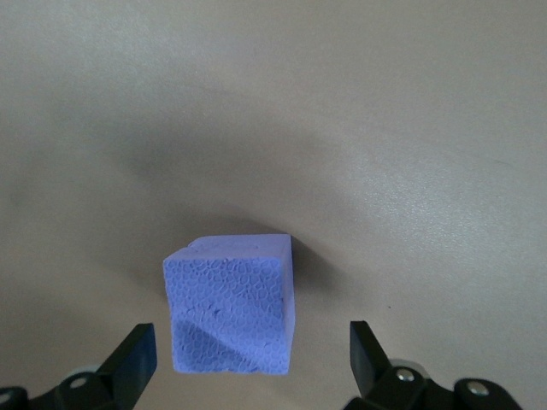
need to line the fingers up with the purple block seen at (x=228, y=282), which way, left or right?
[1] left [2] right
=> 1
